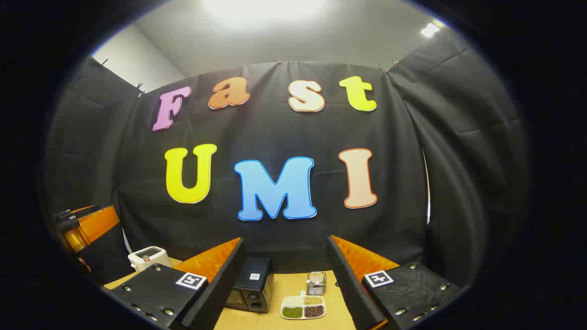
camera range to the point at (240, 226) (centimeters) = 59.9
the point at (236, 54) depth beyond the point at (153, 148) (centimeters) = 65.5
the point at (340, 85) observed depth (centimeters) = 72.6
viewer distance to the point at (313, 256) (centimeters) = 59.9
